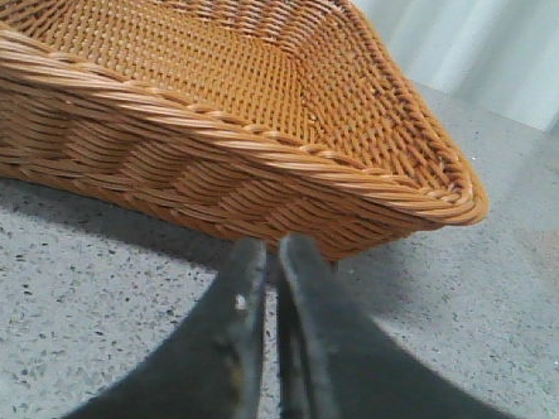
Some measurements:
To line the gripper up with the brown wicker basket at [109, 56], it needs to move 8.9 cm left.
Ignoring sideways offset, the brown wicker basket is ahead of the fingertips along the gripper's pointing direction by 25.5 cm.
